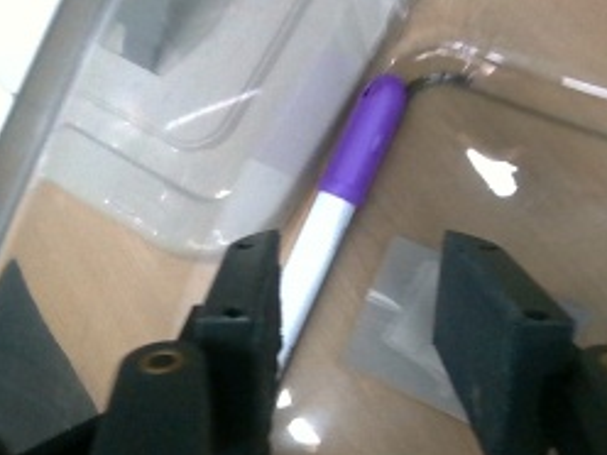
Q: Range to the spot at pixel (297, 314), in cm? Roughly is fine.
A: 19 cm, roughly.
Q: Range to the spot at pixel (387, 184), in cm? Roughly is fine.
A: 20 cm, roughly.
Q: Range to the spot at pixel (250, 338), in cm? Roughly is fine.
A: 7 cm, roughly.
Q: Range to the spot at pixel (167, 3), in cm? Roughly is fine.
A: 20 cm, roughly.
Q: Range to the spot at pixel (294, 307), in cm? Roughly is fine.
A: 19 cm, roughly.
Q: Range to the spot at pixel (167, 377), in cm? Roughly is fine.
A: 7 cm, roughly.
